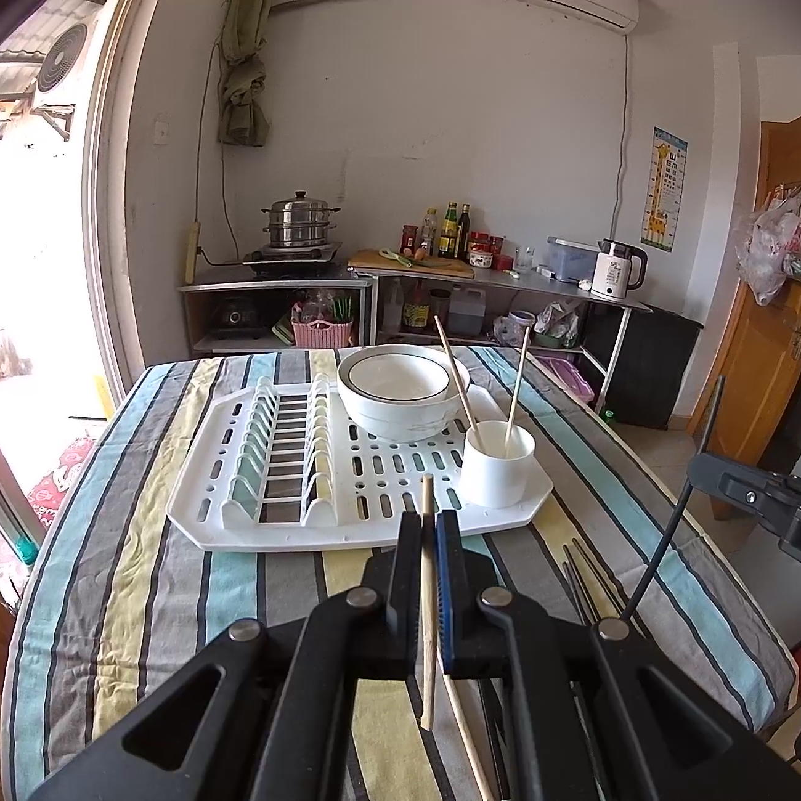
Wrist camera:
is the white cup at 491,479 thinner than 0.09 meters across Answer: Yes
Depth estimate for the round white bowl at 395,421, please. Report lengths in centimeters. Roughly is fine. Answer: About 39 centimeters
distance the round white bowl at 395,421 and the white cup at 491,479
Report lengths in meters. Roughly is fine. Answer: About 0.12 meters
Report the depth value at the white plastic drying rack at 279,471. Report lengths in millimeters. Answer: About 378 millimeters
